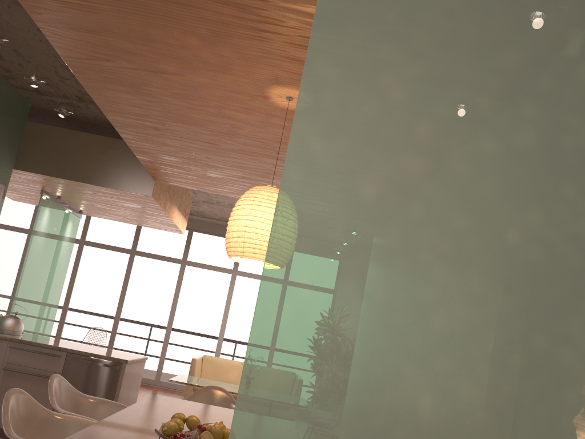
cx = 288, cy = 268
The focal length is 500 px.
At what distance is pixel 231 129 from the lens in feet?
12.2

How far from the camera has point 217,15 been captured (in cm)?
238

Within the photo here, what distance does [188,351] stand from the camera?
9718 millimetres

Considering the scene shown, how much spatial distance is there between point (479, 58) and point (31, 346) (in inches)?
203

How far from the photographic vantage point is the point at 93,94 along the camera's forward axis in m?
3.56

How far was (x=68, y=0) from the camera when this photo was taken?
2494mm

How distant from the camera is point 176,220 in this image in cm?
700

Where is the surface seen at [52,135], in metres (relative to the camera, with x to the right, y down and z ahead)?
(-2.65, -1.49, 5.65)

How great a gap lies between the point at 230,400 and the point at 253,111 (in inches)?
93.2

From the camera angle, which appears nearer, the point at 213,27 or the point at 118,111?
the point at 213,27

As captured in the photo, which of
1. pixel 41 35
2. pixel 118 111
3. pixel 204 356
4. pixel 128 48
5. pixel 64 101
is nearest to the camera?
pixel 128 48

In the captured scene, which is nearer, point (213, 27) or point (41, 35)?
point (213, 27)

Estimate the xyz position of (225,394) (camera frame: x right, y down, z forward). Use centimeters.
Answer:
(-54, 107, 430)

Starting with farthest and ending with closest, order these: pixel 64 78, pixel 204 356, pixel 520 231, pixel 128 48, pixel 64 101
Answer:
pixel 204 356, pixel 64 101, pixel 64 78, pixel 128 48, pixel 520 231

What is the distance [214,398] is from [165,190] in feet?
9.55

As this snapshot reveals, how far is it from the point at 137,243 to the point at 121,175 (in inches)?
178

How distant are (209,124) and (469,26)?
369 cm

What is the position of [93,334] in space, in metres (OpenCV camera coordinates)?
(-3.75, 1.27, 9.70)

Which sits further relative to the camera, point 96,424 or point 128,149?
point 128,149

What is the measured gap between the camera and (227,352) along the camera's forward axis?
9747 mm

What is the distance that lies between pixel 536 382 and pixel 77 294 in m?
10.5

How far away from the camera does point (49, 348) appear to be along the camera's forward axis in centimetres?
465

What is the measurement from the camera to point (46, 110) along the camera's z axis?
19.1 ft
